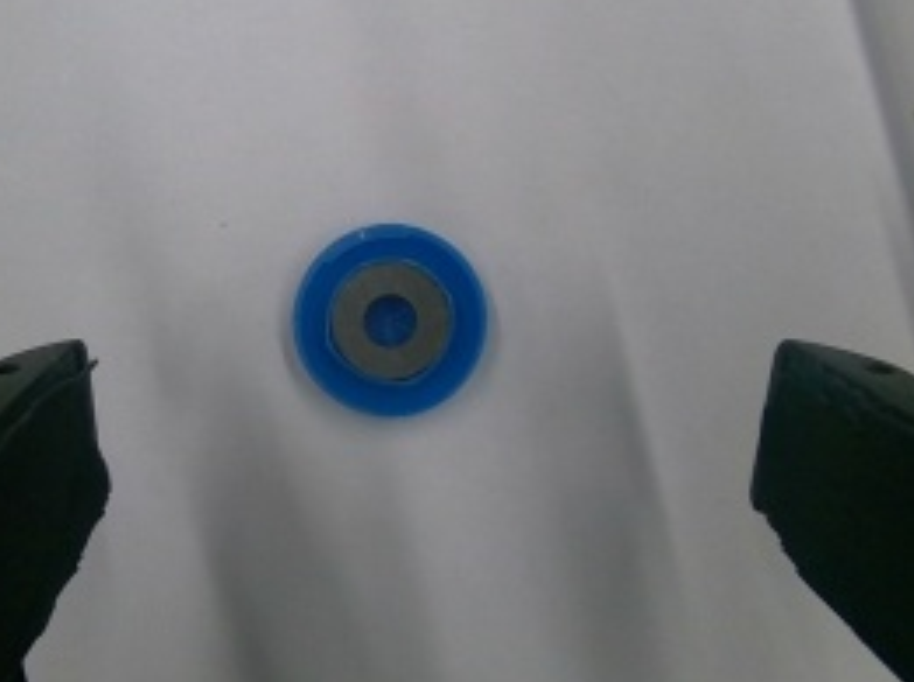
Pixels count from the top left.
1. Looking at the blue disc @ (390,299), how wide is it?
Just about 1.1 in.
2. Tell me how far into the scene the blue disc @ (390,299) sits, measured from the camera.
4.6 in.
